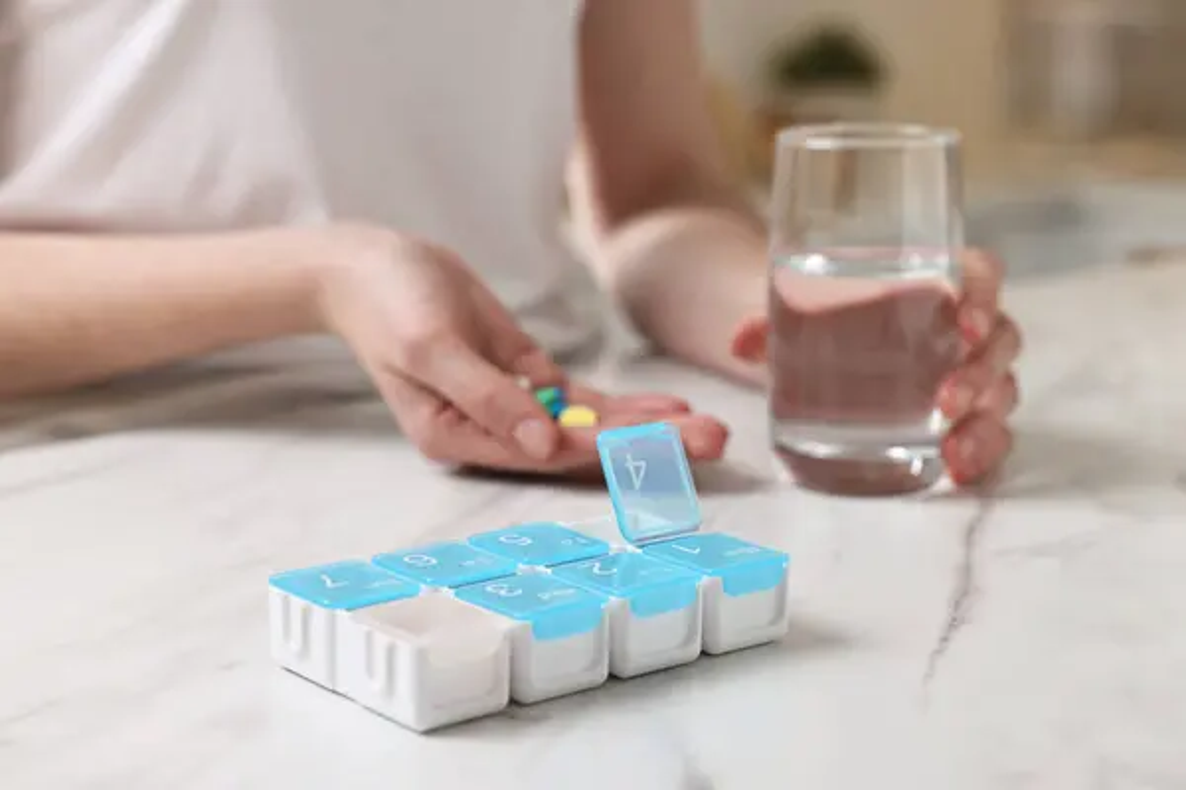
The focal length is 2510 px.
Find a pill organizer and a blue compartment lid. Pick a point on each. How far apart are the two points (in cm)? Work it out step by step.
Pill organizer: at (534, 601), depth ≈ 62.0 cm
Blue compartment lid: at (540, 603), depth ≈ 61.8 cm
Difference in the image plane ≈ 0.2 cm
Depth difference = 62.0 - 61.8 = 0.2 cm
Total distance = √(difference in the image plane² + depth difference²) = √(0.2² + 0.2²) = 0.3 cm
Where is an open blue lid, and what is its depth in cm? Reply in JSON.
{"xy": [649, 482], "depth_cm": 68.3}
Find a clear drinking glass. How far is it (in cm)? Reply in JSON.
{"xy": [864, 303], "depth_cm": 81.5}
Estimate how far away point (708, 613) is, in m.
0.65
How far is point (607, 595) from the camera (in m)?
0.63
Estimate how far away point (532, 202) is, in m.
1.11
